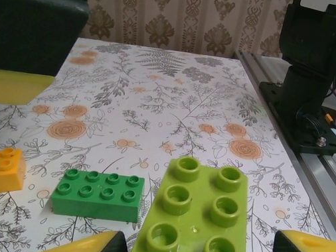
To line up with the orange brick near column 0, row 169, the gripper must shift left.
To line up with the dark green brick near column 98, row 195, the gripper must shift left.
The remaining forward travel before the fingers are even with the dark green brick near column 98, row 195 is 8.8 centimeters.
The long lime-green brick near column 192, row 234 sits 1.9 centimeters from the gripper's fingertips.
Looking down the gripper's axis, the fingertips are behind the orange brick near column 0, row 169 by 10.0 centimeters.
